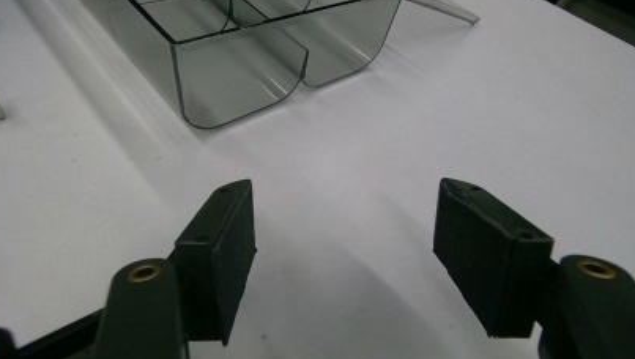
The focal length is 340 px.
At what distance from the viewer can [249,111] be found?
0.154 meters

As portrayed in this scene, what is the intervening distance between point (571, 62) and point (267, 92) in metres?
0.246

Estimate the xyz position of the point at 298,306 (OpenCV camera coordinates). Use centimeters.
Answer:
(-0.6, 4.1, 11.0)

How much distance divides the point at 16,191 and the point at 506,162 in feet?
0.678

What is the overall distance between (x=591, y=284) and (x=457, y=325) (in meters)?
0.067

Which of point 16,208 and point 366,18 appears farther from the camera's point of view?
point 366,18

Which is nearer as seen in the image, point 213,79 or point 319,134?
point 213,79

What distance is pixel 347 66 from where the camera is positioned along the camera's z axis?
0.184 m

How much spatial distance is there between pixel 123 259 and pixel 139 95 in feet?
0.261

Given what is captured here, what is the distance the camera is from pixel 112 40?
169 millimetres

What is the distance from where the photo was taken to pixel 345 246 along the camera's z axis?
127 millimetres

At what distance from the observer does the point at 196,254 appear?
0.063 metres

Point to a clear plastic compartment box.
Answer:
(219, 85)

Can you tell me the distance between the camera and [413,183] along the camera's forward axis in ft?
0.499

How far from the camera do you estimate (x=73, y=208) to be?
115 millimetres

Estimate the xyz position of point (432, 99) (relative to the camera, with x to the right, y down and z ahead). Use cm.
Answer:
(6.5, -4.5, 19.4)

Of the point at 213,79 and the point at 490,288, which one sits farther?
the point at 213,79

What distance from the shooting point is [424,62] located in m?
0.218
